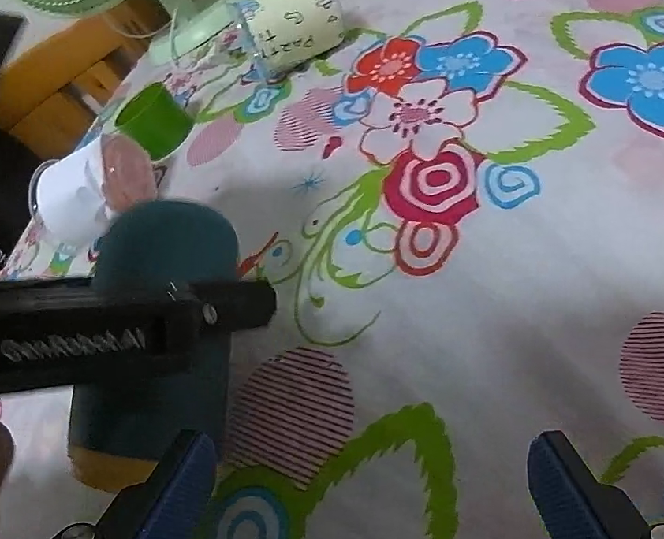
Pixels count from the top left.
Relative to the camera, the point at <450, 218> sits at a depth of 200 mm.
Measured from the camera, the point at <469, 384> is 156 mm away.
The camera sees the point at <537, 282> at a depth of 165 mm.
